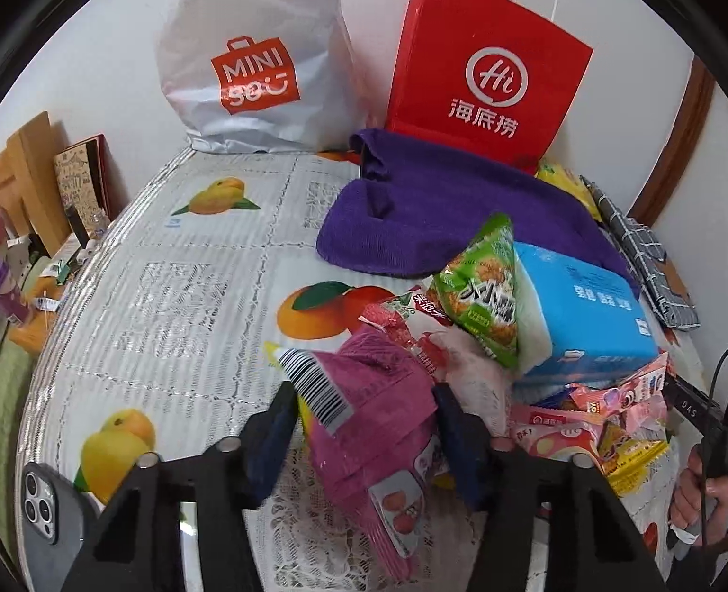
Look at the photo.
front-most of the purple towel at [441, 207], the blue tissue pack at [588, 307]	the blue tissue pack
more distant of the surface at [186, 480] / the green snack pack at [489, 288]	the green snack pack at [489, 288]
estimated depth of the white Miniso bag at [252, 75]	23.2 cm
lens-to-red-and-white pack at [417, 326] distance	15.3 cm
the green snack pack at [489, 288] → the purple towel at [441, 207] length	15.9 cm
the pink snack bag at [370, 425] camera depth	8.6 cm
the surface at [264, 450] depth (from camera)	7.2 cm
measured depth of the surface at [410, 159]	33.1 cm
